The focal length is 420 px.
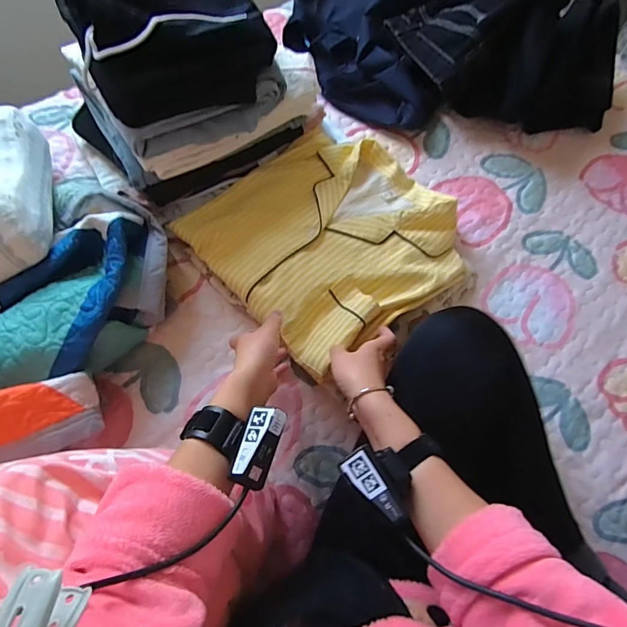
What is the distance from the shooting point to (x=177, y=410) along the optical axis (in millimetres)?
565

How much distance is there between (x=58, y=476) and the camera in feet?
1.233

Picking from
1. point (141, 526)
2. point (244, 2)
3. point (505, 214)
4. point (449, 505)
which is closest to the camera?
point (141, 526)

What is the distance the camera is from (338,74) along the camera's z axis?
0.798 m

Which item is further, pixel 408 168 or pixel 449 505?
pixel 408 168

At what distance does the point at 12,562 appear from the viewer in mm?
312

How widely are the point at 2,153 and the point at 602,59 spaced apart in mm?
965

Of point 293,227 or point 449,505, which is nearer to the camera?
point 449,505

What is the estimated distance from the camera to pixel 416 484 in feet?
1.161

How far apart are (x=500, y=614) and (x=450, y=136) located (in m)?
0.744

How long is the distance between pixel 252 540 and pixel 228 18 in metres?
0.620

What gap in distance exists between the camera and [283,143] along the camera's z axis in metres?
0.686

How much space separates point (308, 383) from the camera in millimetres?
582

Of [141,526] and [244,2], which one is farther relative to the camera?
[244,2]

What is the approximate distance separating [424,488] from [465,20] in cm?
75.9

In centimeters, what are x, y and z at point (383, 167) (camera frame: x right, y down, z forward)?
(11.7, -23.8, 69.5)

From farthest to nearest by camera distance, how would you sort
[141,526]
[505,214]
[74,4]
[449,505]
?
[505,214]
[74,4]
[449,505]
[141,526]

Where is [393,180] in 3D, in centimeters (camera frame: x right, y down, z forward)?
(13.2, -21.3, 68.5)

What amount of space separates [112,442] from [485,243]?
627mm

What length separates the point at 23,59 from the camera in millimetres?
1267

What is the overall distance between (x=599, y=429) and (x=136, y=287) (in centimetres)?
66.5

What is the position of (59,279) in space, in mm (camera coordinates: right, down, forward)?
(-321, -42, 548)

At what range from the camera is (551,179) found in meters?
0.744
